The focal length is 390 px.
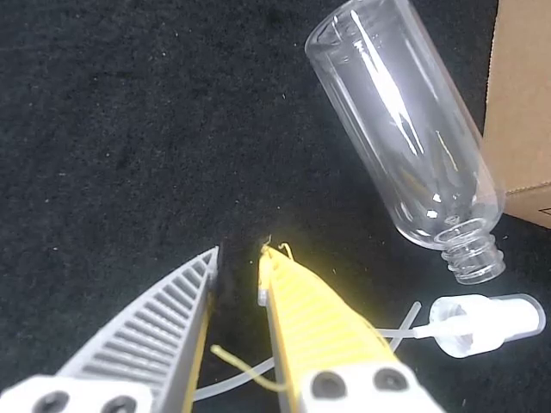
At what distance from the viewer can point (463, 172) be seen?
0.144m

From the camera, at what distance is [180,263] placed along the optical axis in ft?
0.485

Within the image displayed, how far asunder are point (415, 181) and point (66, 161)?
0.425 feet

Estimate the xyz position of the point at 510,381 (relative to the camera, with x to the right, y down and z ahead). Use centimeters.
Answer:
(10.6, 7.8, 17.0)

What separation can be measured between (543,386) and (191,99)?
199 millimetres

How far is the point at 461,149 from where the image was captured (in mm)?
145

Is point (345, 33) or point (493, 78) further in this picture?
point (493, 78)

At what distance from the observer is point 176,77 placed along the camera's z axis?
162 mm

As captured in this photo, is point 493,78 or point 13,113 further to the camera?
point 493,78

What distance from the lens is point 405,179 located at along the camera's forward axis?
145mm

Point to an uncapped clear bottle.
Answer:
[405, 146]

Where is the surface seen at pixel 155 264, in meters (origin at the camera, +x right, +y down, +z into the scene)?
(-0.042, 0.023, 0.146)

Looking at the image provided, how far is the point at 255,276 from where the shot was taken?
0.153 meters

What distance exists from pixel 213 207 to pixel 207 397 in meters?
0.069

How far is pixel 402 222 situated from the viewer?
151 millimetres

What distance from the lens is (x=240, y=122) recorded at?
164 millimetres

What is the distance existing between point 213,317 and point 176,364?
2.37 inches
